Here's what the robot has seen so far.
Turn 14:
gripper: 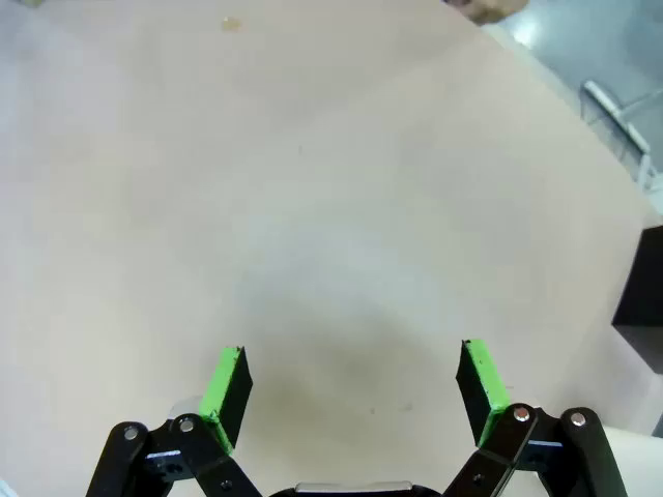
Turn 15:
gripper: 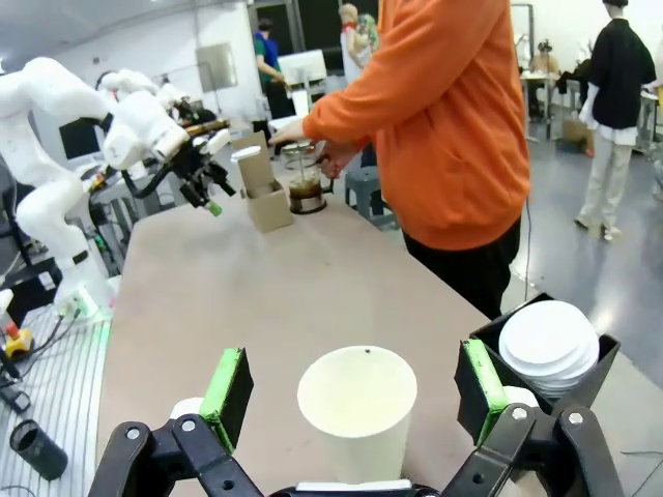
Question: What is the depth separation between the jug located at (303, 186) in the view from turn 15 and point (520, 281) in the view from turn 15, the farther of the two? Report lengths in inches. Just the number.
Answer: 41.5

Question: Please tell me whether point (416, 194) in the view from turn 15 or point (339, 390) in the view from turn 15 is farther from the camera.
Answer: point (416, 194) in the view from turn 15

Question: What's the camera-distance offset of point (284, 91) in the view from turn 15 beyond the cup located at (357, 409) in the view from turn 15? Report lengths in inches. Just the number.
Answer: 165.5

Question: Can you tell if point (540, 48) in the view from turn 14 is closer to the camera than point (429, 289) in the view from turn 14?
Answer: no

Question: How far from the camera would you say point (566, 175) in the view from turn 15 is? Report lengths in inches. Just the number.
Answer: 127.9

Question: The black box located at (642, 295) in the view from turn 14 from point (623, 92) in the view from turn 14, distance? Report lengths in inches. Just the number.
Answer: 74.9

